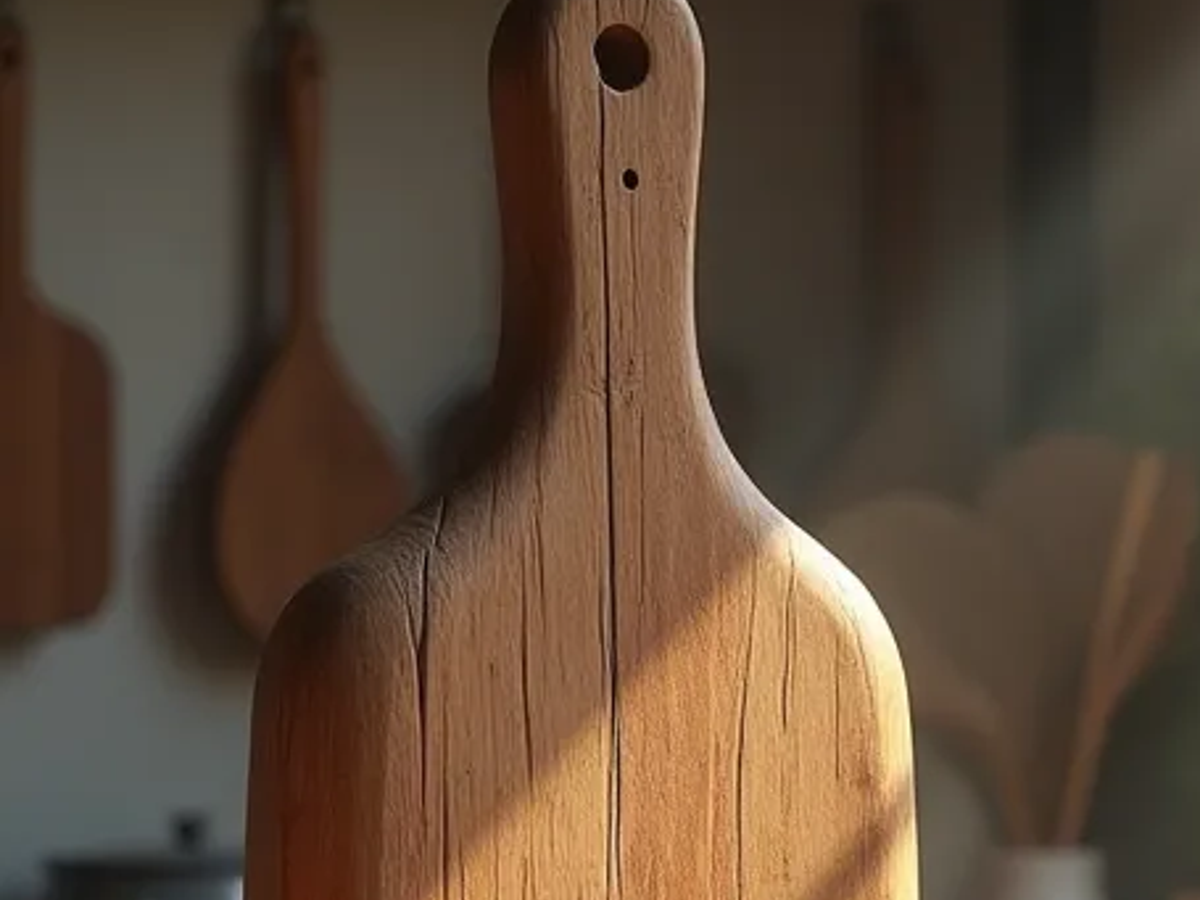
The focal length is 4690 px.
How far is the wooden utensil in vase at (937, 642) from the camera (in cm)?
397.5
